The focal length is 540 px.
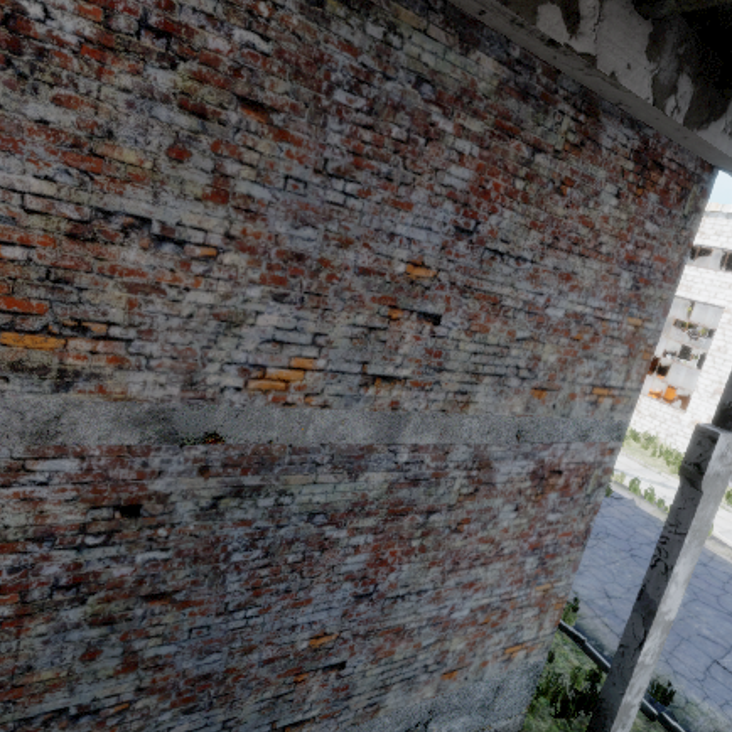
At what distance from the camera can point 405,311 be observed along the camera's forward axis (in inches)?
173

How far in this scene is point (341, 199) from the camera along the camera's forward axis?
3802mm

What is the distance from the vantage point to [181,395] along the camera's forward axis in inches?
147

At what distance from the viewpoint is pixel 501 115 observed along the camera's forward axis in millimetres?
4205

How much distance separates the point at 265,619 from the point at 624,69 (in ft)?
17.0

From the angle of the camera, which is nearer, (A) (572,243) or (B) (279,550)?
(B) (279,550)

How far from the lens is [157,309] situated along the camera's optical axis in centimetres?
347

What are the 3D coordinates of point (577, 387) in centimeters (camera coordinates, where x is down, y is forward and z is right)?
(22, 584, 236)

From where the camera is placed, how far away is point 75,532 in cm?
370

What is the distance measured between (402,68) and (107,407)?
301cm

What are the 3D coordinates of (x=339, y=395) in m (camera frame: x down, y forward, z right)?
(0.22, 4.35, -0.19)

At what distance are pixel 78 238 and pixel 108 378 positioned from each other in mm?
865

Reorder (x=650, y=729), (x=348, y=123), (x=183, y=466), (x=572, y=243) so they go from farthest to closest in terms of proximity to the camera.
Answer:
(x=650, y=729), (x=572, y=243), (x=183, y=466), (x=348, y=123)

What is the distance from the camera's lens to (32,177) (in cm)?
295

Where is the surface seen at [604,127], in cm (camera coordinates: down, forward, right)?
(-223, 478, 223)

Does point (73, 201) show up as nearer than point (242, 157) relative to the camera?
Yes

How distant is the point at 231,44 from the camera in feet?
10.4

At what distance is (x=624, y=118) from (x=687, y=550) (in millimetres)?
5402

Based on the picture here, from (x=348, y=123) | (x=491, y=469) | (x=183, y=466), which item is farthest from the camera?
(x=491, y=469)

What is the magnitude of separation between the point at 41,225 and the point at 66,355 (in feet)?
2.48

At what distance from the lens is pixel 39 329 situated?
321 centimetres

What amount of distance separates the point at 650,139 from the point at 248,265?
4.23 m

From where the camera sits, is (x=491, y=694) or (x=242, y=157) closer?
(x=242, y=157)
